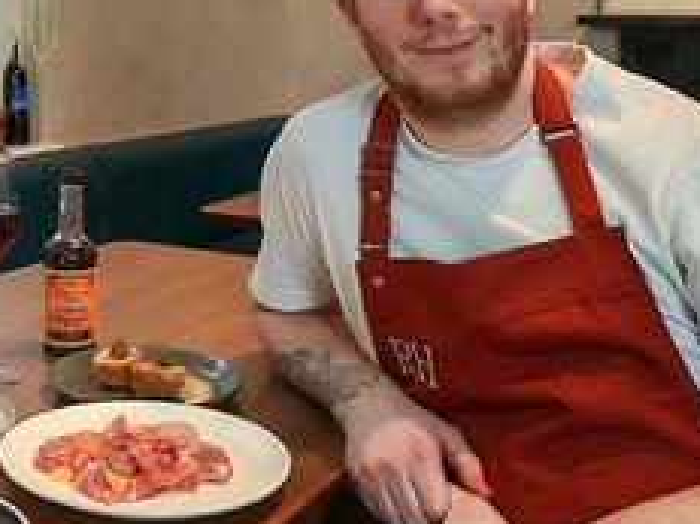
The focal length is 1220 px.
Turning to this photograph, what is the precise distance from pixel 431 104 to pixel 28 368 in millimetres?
626

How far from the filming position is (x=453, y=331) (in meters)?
1.28

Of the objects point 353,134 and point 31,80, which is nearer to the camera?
point 353,134

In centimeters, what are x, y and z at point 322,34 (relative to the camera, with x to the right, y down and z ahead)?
(-12, -95, 519)

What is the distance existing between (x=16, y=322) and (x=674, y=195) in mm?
956

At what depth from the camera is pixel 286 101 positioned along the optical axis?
17.4 feet

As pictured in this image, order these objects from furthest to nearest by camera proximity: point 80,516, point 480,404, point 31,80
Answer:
point 31,80 > point 480,404 > point 80,516

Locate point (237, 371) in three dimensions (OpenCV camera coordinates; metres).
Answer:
(-0.14, 0.14, 1.55)

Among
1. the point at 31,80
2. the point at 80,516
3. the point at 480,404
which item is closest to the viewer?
the point at 80,516

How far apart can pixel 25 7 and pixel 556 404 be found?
2.93 m

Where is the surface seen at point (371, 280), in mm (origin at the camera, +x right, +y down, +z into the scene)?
(20, 19, 1321)

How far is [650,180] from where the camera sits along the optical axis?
1240 millimetres

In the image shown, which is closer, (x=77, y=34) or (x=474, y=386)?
(x=474, y=386)

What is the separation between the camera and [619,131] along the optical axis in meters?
1.26

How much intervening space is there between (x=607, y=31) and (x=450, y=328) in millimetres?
3648

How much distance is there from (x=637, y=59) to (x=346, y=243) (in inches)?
131

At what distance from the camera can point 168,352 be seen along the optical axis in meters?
1.55

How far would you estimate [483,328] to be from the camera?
4.10 ft

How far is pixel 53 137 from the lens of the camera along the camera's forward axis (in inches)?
152

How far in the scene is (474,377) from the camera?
1272 mm

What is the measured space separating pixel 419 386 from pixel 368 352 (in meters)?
0.10

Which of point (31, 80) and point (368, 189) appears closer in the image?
point (368, 189)

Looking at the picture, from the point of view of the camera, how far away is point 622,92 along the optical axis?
4.25ft
